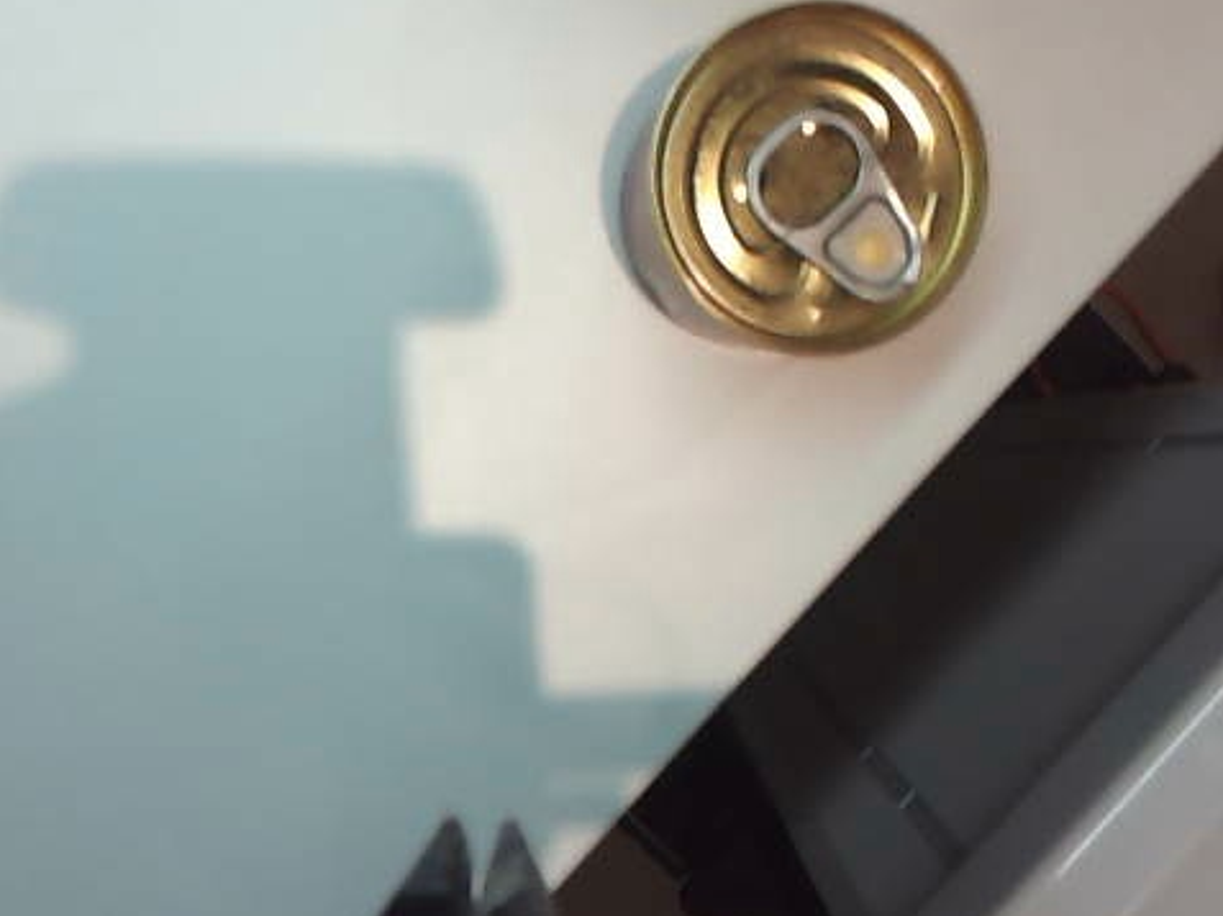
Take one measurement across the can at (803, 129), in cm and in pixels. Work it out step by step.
Physical size ≈ 5.4 cm
Edge pixels: (803, 3), (803, 352)
Apparent size = 352 − 3 = 349 px
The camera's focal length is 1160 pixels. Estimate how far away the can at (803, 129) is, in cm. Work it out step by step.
Depth = focal length × physical size / apparent size = 1160 × 5.4 / 349 = 17.9 cm
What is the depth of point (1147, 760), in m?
0.241
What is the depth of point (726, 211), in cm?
18.3
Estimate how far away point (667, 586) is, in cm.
21.9
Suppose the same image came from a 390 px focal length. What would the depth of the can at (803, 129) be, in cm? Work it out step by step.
Depth = focal length × physical size / apparent size = 390 × 5.4 / 349 = 6.0 cm
